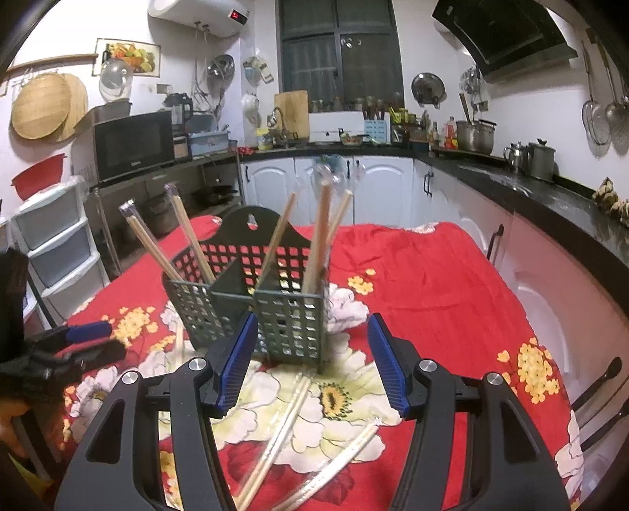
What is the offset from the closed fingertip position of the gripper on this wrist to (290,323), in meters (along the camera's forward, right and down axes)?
(0.093, -0.022, 0.025)

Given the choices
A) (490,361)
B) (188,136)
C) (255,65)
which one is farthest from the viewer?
(255,65)

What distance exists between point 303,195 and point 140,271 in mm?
1389

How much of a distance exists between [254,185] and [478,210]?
1.568 meters

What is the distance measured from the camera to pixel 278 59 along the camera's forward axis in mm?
1714

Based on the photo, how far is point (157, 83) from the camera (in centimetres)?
107.3

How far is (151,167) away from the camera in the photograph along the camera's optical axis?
2.790ft

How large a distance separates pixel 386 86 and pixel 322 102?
617 millimetres

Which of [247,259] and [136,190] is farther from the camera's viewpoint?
[136,190]

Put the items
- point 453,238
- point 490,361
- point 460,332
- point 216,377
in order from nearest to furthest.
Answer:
point 216,377 < point 490,361 < point 460,332 < point 453,238

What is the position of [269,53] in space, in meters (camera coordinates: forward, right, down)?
(1.667, -0.421, -1.963)

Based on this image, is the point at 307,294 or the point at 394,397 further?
the point at 307,294

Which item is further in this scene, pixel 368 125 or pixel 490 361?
pixel 368 125

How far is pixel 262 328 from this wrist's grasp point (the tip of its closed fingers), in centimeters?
12.0

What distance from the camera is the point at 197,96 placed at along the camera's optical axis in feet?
4.882

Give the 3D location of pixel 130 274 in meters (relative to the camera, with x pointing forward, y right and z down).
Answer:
(0.439, -0.421, 0.039)

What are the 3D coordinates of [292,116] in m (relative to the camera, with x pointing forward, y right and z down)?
(1.911, -0.183, -1.275)

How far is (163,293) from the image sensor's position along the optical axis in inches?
14.94

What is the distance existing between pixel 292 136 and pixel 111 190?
1.644 metres

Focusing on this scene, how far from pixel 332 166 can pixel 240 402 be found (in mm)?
1543

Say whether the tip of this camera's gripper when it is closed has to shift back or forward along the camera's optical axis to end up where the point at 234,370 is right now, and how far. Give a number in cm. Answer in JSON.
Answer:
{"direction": "back", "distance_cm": 4.8}

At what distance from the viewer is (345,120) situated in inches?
73.36

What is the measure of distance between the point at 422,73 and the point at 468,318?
2139mm

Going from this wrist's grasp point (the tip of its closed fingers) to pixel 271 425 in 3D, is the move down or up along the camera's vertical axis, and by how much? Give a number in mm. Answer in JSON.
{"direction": "down", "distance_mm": 120}

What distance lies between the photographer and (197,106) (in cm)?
152.5

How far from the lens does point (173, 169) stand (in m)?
1.043

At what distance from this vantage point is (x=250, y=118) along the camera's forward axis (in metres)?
1.881
